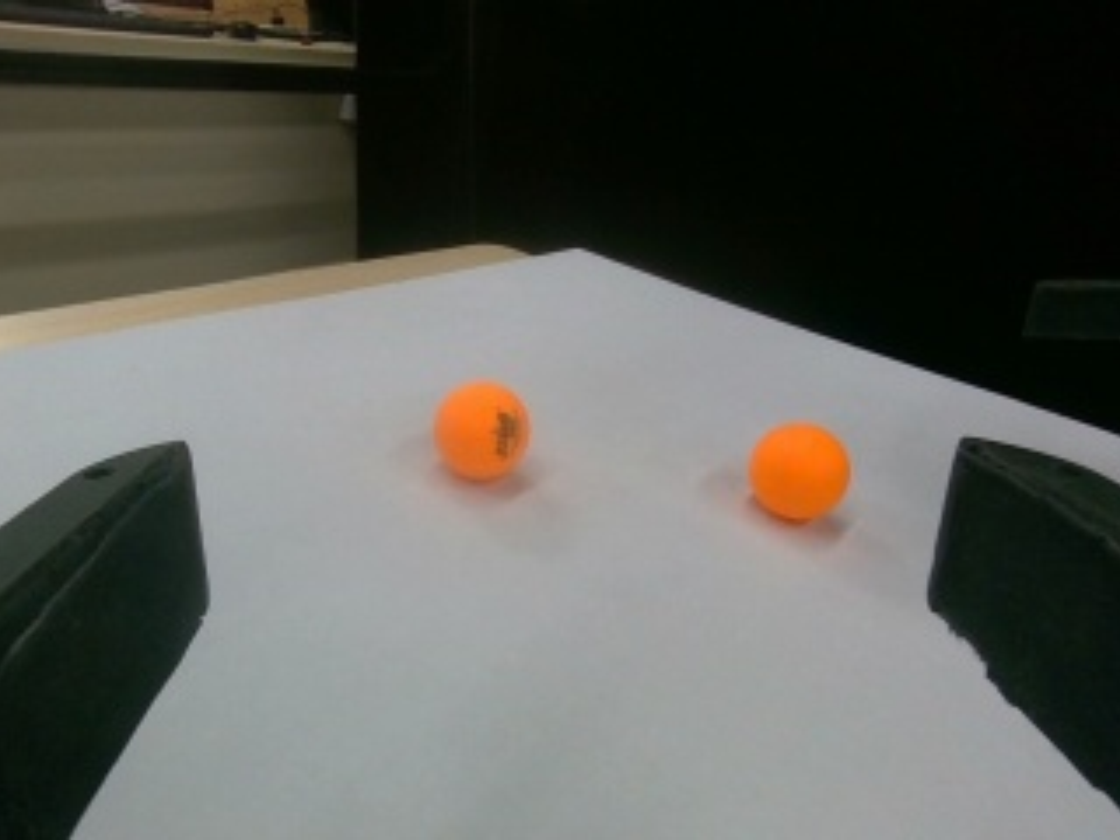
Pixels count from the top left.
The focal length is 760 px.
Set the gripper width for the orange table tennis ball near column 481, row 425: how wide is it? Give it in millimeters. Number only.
38
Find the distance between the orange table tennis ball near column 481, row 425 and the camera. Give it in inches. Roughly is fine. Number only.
12
